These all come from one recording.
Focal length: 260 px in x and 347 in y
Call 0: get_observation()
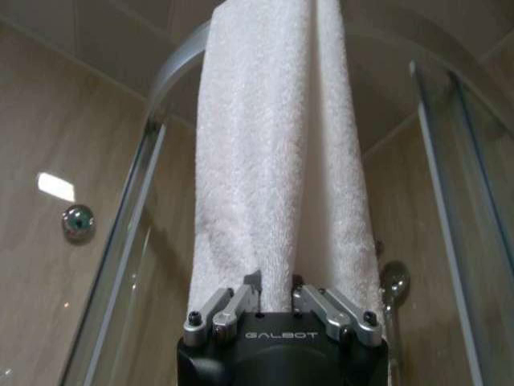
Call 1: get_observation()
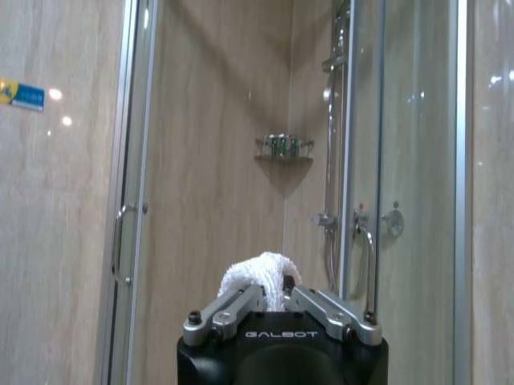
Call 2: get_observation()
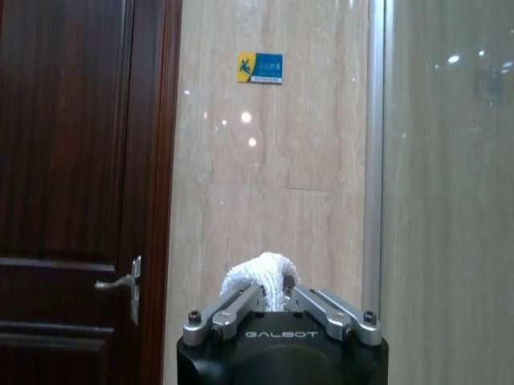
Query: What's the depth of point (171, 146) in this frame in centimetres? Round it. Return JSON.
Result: {"answer_cm": 68}
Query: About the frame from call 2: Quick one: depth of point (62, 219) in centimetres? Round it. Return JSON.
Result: {"answer_cm": 79}
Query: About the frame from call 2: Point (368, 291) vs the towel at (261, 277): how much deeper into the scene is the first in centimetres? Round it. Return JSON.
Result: {"answer_cm": 45}
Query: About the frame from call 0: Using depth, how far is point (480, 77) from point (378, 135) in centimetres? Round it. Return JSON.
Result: {"answer_cm": 75}
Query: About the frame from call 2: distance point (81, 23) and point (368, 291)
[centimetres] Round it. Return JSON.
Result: {"answer_cm": 102}
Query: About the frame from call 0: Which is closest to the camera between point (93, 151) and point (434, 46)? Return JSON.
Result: {"answer": "point (434, 46)"}
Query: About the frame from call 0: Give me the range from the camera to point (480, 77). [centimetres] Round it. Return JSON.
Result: {"answer_cm": 42}
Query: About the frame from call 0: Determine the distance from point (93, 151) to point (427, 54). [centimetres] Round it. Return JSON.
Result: {"answer_cm": 102}
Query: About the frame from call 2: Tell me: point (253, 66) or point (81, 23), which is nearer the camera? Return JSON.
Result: {"answer": "point (253, 66)"}
